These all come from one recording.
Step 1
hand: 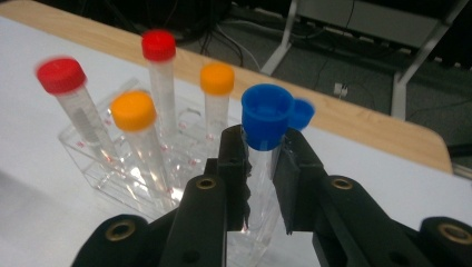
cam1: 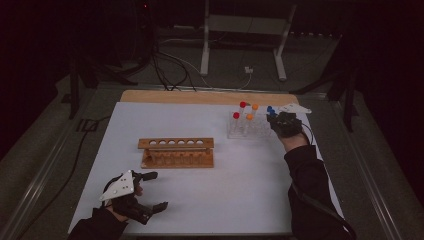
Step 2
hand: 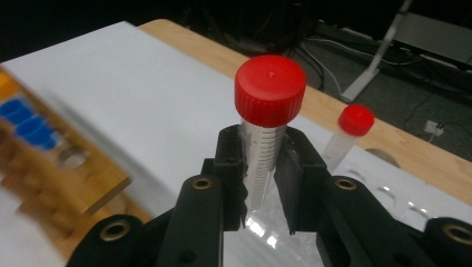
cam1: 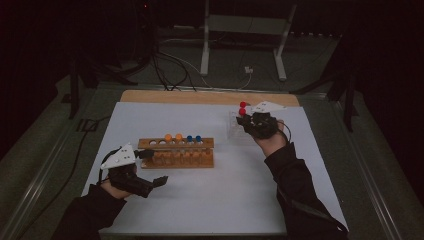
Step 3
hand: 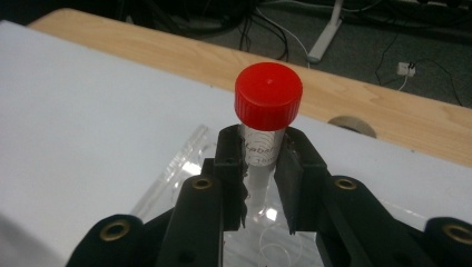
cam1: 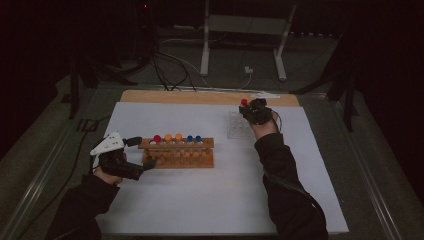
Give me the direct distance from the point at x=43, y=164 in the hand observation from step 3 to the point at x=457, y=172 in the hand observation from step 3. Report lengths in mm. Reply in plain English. They're about 354 mm apart.
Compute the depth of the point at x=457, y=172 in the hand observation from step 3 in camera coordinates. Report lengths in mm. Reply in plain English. Roughly 193 mm.
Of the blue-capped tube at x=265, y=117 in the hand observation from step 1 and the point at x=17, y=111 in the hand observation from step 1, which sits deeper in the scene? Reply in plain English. Farther: the point at x=17, y=111 in the hand observation from step 1
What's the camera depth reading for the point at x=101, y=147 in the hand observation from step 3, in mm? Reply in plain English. 228 mm, roughly.
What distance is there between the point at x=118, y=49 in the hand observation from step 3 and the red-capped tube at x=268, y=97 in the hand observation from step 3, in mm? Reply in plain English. Approximately 376 mm.
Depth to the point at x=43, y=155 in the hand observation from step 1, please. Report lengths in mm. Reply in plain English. It's roughly 235 mm from the lens.
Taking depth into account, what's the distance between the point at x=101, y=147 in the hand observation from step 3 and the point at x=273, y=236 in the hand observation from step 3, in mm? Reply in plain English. Roughly 175 mm.
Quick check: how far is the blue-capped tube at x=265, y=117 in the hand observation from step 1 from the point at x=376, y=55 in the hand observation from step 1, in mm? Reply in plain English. It's about 2003 mm.
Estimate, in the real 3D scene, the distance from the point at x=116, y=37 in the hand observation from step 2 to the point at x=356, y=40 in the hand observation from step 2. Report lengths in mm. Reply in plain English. I get 1843 mm.
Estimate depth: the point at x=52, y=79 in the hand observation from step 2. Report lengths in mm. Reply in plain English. Around 374 mm.
